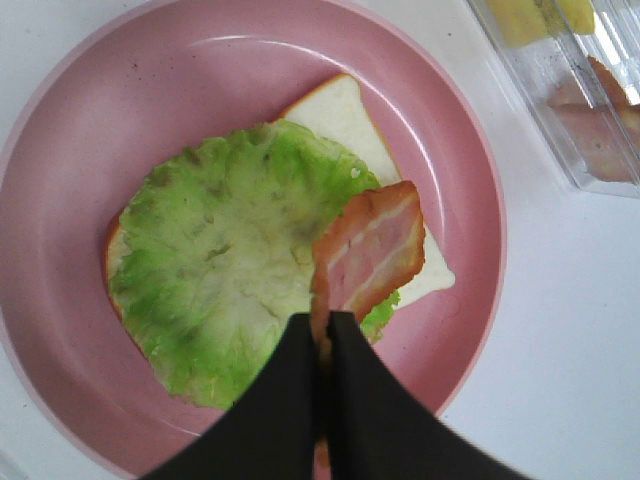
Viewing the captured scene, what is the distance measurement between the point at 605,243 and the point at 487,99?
4.33 inches

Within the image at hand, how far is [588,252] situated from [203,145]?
22.1cm

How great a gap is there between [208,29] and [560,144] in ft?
0.609

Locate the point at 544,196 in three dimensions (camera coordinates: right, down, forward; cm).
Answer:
(12.3, -1.2, 27.0)

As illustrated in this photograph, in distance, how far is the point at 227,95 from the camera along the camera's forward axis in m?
0.214

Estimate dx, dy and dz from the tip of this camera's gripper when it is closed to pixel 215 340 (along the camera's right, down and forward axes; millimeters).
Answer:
(-40, 16, 74)

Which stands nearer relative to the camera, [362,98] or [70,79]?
[70,79]

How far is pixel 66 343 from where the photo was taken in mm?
192

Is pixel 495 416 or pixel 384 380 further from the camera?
pixel 495 416

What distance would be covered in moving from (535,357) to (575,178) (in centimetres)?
10.0

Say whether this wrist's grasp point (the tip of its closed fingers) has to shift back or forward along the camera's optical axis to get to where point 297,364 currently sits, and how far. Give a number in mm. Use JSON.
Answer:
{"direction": "back", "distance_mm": 30}

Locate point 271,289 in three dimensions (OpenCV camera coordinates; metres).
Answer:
(-0.019, 0.029, 0.200)

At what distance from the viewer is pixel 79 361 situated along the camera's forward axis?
19.4cm

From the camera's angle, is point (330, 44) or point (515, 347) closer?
point (330, 44)

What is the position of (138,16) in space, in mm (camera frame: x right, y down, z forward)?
(-64, -72, 179)

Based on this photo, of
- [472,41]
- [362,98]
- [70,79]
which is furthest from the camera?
[472,41]

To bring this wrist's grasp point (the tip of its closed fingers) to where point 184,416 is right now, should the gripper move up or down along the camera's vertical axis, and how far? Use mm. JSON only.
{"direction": "down", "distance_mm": 53}

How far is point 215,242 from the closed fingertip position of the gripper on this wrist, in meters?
0.085

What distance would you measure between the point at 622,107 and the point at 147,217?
0.655 ft

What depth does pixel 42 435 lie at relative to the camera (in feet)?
0.675

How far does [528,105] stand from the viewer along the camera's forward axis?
262 millimetres

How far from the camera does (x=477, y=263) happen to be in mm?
232

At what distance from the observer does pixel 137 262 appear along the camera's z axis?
7.26 inches

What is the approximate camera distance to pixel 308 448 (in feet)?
0.224

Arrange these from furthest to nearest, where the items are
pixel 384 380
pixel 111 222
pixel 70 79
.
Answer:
pixel 111 222, pixel 70 79, pixel 384 380

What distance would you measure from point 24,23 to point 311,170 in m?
0.127

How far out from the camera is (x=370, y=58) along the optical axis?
0.216 metres
